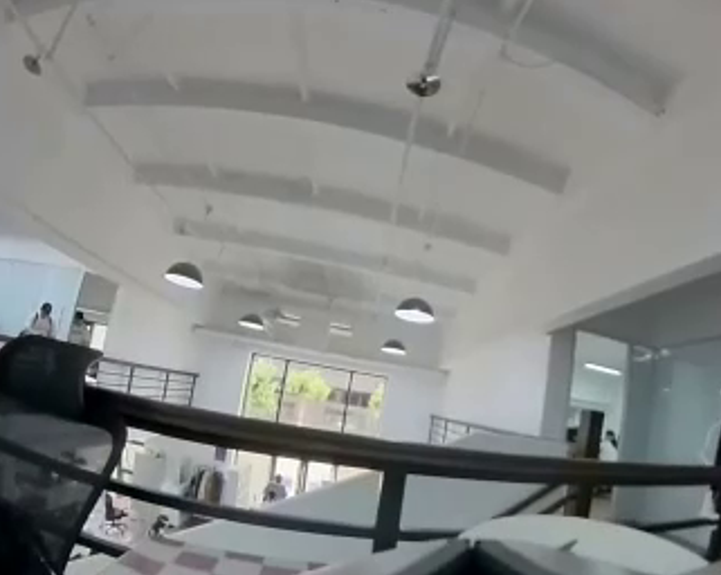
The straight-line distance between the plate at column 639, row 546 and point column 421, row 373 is 580 centimeters.
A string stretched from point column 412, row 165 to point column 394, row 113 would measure 64 centimeters.
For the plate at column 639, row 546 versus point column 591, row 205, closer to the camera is the plate at column 639, row 546.
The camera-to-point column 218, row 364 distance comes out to 604 centimeters.
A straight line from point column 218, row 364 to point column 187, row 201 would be 273 centimeters long.
